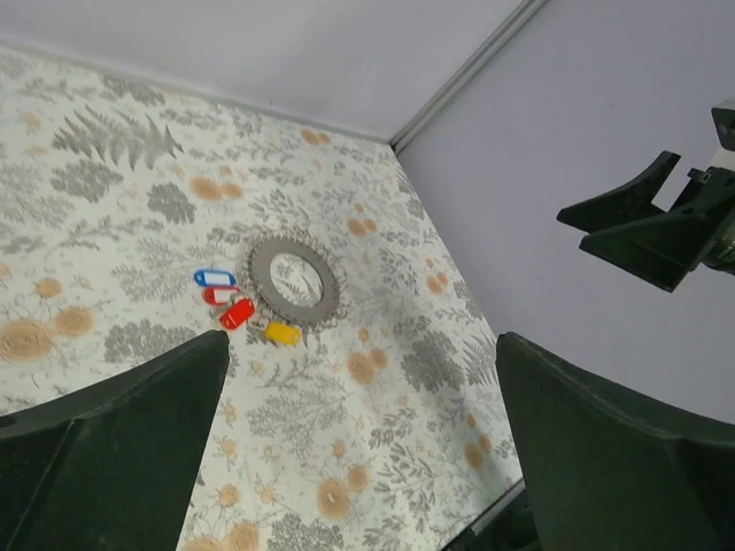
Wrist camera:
### Would you disagree or agree with calling it a mistake to say the red key at (236, 316) is left of the gripper from the camera's view?
disagree

### If the gripper needs to reach the yellow key at (284, 333), does it go right or left from the camera's viewpoint?
left

### Answer true or false: in the wrist camera view, the gripper is to the right of the red key at (236, 316).
true

